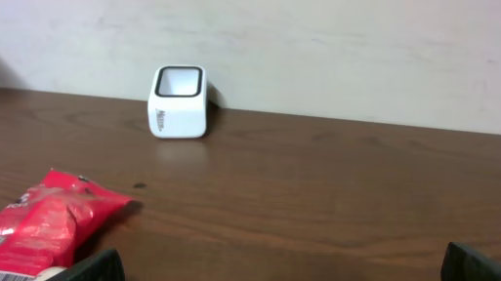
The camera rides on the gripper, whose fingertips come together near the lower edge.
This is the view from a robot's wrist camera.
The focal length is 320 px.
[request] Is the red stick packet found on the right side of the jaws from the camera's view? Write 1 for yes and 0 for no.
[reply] 0
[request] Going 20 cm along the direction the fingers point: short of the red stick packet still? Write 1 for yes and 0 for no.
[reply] 0
